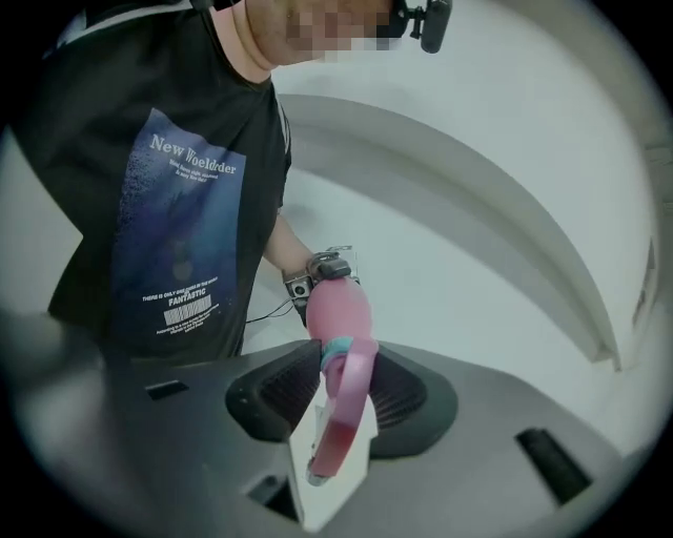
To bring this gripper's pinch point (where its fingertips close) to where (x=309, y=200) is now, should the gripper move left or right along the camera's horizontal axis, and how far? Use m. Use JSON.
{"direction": "left", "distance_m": 0.086}

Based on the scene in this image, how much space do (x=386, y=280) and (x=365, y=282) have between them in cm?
6.2

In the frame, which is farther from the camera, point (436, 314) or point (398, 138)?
point (436, 314)

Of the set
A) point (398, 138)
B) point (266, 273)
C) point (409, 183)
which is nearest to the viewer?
point (398, 138)

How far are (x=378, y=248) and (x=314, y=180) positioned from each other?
280 millimetres

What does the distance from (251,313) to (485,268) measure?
0.846m

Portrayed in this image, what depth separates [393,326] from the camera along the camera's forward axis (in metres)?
0.466

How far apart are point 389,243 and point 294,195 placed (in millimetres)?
325

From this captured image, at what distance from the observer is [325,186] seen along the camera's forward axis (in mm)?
447

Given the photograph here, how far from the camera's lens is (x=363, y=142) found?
397 mm

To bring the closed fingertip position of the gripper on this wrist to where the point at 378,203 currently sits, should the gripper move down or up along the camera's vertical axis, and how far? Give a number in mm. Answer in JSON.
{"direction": "up", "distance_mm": 223}

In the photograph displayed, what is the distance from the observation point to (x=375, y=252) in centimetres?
44.4

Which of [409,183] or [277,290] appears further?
[277,290]

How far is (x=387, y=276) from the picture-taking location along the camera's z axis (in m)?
0.447

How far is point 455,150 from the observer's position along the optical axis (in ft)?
0.788

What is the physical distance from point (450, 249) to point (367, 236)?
0.237m

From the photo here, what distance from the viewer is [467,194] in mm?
354

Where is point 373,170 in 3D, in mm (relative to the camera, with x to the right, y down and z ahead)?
(94, -264, 407)

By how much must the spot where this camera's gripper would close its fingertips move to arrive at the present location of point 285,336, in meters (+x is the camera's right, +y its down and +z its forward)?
(-0.203, 0.226, 0.461)

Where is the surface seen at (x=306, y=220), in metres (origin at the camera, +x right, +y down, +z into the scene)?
(-0.104, -0.138, 0.479)

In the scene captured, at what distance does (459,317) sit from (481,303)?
0.083 meters

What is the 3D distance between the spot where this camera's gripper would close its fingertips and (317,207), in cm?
42.7

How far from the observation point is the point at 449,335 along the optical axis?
426 mm

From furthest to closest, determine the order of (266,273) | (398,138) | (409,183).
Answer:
(266,273) > (409,183) > (398,138)

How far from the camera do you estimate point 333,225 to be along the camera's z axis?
461 mm

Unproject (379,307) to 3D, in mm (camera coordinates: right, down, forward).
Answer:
(118, 130, 468)
